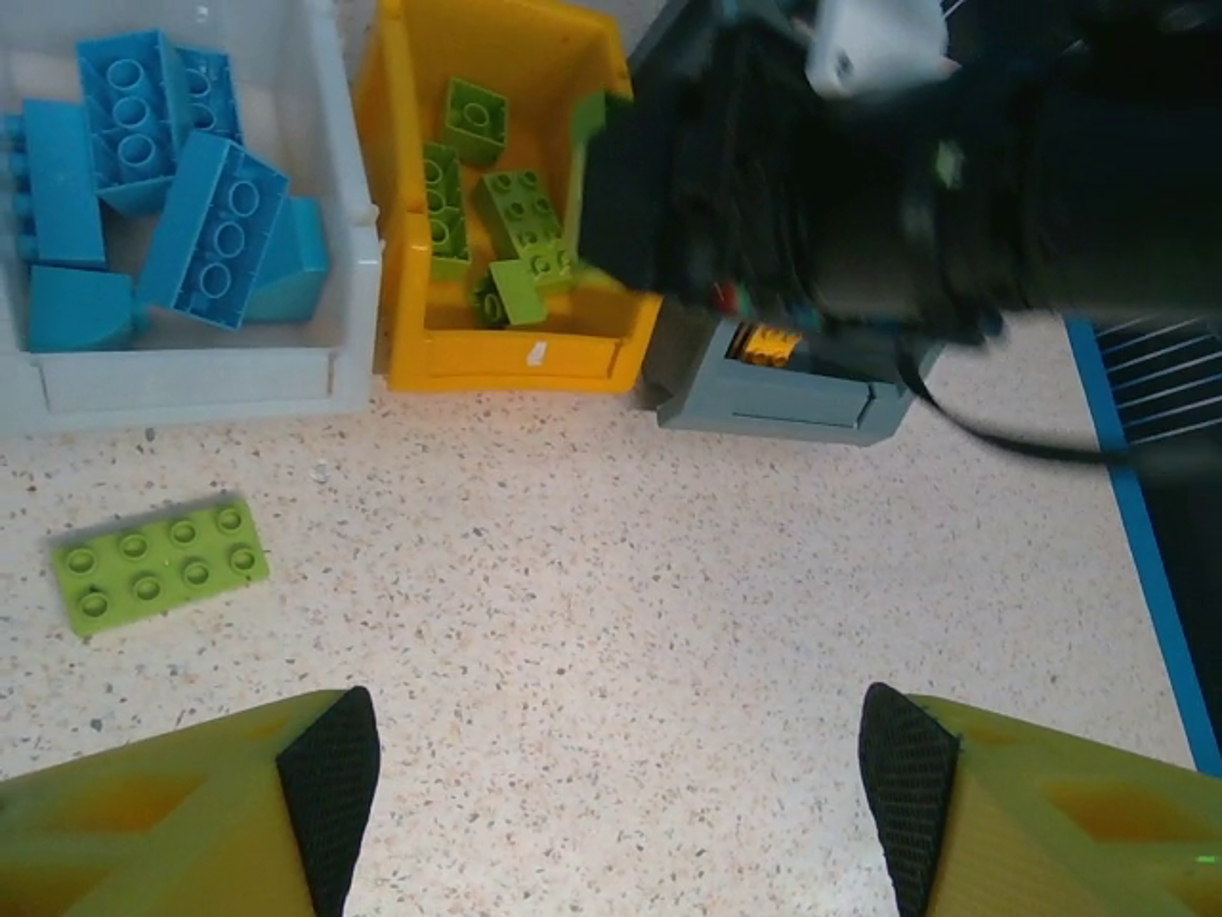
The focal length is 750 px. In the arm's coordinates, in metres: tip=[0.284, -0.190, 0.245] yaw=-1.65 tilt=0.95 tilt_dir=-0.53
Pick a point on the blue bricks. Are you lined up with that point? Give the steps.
Blue bricks: at (182, 191)
Spot straight below the gripper: (303, 725)
Gap right in the image ~ -0.076 m
Gap up in the image ~ 0.177 m
Image right, in the arm's axes = (cos(yaw), sin(yaw)) = (cos(-1.65), sin(-1.65)) = (-0.079, -0.997)
Image up, in the arm's axes = (-sin(yaw), cos(yaw)) = (0.997, -0.079)
Move = gap right * image right + gap up * image up = -0.076 * (-0.079, -0.997) + 0.177 * (0.997, -0.079) = (0.182, 0.062) m
Goal = tip + move = (0.284, -0.190) + (0.182, 0.062) = (0.466, -0.128) m
Length of the move = sqrt(0.182**2 + 0.062**2) = 0.192 m
Lined up (within 0.02 m)? 0.192 >= 0.02, so no
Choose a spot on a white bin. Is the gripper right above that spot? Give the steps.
White bin: at (191, 383)
Spot straight below the gripper: (303, 725)
Gap right in the image ~ -0.060 m
Gap up in the image ~ 0.114 m
Image right, in the arm's axes = (cos(yaw), sin(yaw)) = (cos(-1.65), sin(-1.65)) = (-0.079, -0.997)
Image up, in the arm's axes = (-sin(yaw), cos(yaw)) = (0.997, -0.079)
Move = gap right * image right + gap up * image up = -0.060 * (-0.079, -0.997) + 0.114 * (0.997, -0.079) = (0.118, 0.051) m
Goal = tip + move = (0.284, -0.190) + (0.118, 0.051) = (0.402, -0.139) m
Length of the move = sqrt(0.118**2 + 0.051**2) = 0.129 m
Lined up (within 0.02 m)? 0.129 >= 0.02, so no
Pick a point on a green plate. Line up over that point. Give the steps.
Green plate: at (159, 560)
Spot straight below the gripper: (303, 725)
Gap right in the image ~ -0.060 m
Gap up in the image ~ 0.055 m
Image right, in the arm's axes = (cos(yaw), sin(yaw)) = (cos(-1.65), sin(-1.65)) = (-0.079, -0.997)
Image up, in the arm's axes = (-sin(yaw), cos(yaw)) = (0.997, -0.079)
Move = gap right * image right + gap up * image up = -0.060 * (-0.079, -0.997) + 0.055 * (0.997, -0.079) = (0.060, 0.055) m
Goal = tip + move = (0.284, -0.190) + (0.060, 0.055) = (0.344, -0.135) m
Length of the move = sqrt(0.060**2 + 0.055**2) = 0.081 m
Lined up before the move (within 0.02 m)? 0.081 >= 0.02, so no
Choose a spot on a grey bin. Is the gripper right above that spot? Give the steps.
Grey bin: at (783, 402)
Spot straight below the gripper: (303, 725)
Gap right in the image ~ 0.204 m
Gap up in the image ~ 0.162 m
Image right, in the arm's axes = (cos(yaw), sin(yaw)) = (cos(-1.65), sin(-1.65)) = (-0.079, -0.997)
Image up, in the arm's axes = (-sin(yaw), cos(yaw)) = (0.997, -0.079)
Move = gap right * image right + gap up * image up = 0.204 * (-0.079, -0.997) + 0.162 * (0.997, -0.079) = (0.145, -0.216) m
Goal = tip + move = (0.284, -0.190) + (0.145, -0.216) = (0.429, -0.406) m
Length of the move = sqrt(0.145**2 + (-0.216)**2) = 0.260 m
Lined up (within 0.02 m)? 0.260 >= 0.02, so no
